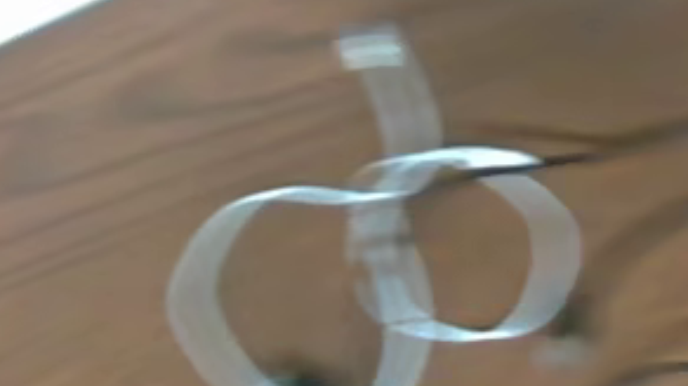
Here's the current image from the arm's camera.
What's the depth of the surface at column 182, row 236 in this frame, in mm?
Close to 443 mm.
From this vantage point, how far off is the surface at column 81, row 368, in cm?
About 43 cm from the camera.
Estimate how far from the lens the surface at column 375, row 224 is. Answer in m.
I'd say 0.42 m.
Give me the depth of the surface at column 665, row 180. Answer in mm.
I'd say 390 mm.
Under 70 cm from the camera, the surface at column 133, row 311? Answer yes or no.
yes
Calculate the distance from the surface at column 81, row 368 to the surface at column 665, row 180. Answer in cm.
approx 33 cm
